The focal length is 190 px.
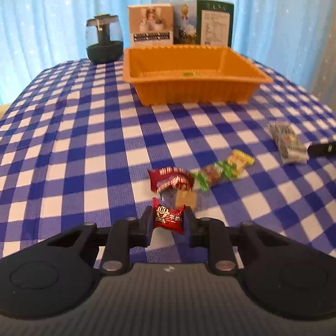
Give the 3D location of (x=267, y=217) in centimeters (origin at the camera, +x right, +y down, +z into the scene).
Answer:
(10.7, 5.4, 18.3)

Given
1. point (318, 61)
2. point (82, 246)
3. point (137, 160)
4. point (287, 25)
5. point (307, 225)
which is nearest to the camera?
point (82, 246)

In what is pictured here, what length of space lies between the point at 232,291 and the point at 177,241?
0.13 meters

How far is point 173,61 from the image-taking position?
42.3cm

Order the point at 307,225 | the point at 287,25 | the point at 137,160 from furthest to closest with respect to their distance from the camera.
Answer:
the point at 287,25
the point at 137,160
the point at 307,225

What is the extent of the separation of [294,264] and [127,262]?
0.06 meters

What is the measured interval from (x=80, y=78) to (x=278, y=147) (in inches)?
19.33

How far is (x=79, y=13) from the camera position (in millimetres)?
585

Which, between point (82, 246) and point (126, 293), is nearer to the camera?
point (126, 293)

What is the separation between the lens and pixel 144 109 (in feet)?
1.06

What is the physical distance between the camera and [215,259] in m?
0.06

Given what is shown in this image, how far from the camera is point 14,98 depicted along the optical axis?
870 millimetres

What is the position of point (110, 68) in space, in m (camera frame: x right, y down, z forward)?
(-0.166, -0.281, 0.483)

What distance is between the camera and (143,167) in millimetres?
235

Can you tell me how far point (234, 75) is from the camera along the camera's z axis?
1.321 ft

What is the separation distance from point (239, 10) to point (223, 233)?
0.99 m

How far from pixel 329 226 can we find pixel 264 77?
0.935 ft

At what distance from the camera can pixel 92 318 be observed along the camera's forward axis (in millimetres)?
36

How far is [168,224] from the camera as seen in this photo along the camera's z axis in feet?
0.44

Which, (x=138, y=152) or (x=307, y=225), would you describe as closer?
(x=307, y=225)

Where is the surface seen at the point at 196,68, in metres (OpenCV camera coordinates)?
(0.073, -0.253, 0.441)

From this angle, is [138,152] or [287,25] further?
[287,25]

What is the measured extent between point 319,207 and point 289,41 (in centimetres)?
92.6
